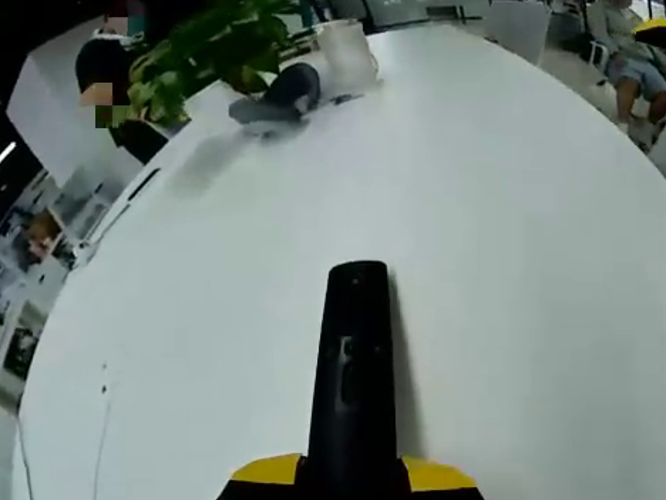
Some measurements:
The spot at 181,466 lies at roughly 15.1 cm from the camera.
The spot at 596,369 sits 10.3 cm from the camera.
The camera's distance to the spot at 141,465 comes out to 16.0 cm.
